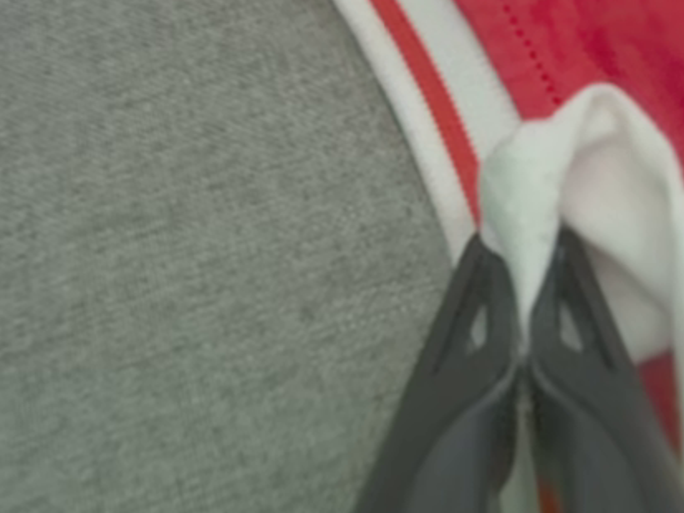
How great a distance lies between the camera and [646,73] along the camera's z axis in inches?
3.98

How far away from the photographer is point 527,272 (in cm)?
9.0

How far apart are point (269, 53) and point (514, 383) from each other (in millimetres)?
66

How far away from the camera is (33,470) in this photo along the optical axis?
0.353 feet

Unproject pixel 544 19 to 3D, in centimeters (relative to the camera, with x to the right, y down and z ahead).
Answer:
(2.8, -3.3, 10.6)

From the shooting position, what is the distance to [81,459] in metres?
0.106

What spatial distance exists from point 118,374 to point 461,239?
4.6cm

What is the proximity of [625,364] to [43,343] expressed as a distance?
7.5cm

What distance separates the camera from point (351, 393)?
101 millimetres

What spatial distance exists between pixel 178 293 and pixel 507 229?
1.75 inches

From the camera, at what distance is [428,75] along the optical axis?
109 millimetres

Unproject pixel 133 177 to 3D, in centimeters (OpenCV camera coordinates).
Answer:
(-2.8, -1.1, 11.9)

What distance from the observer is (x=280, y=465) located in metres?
0.100

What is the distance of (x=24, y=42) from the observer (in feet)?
0.438

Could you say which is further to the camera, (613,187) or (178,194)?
(178,194)

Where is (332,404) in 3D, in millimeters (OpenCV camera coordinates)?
(-1, 18, 101)

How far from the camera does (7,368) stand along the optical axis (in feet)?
0.372

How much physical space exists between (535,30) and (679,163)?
27 mm

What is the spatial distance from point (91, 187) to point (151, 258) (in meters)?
0.015
